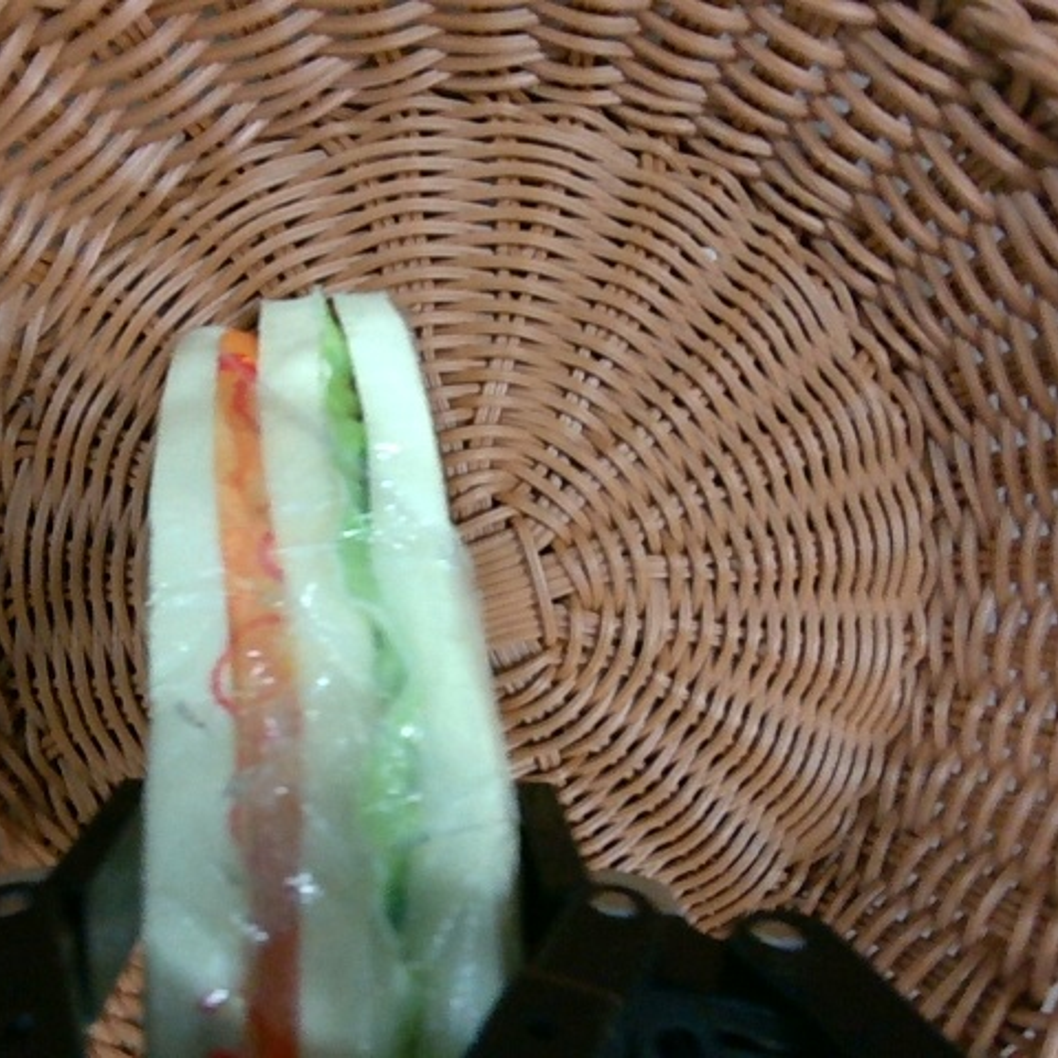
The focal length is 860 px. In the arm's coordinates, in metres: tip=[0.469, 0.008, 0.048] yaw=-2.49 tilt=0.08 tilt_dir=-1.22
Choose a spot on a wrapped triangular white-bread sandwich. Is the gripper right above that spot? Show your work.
Wrapped triangular white-bread sandwich: pixel (320, 728)
Spot straight below the gripper: (339, 814)
Gap right in the picture ≈ -0.002 m
Gap up in the picture ≈ 0.028 m
Picture right, in the arm's axes = (cos(yaw), sin(yaw)) = (cos(-2.49), sin(-2.49)) = (-0.795, -0.606)
Picture up, in the arm's axes = (-sin(yaw), cos(yaw)) = (0.606, -0.795)
Move = gap right · picture right + gap up · picture up = -0.002 · (-0.795, -0.606) + 0.028 · (0.606, -0.795) = (0.019, -0.021) m
Goal = tip + move = (0.469, 0.008) + (0.019, -0.021) = (0.488, -0.013) m
Length of the move = √(0.019² + (-0.021)²) = 0.028 m
Lined up (within 0.02 m)? 0.028 ≥ 0.02, so no
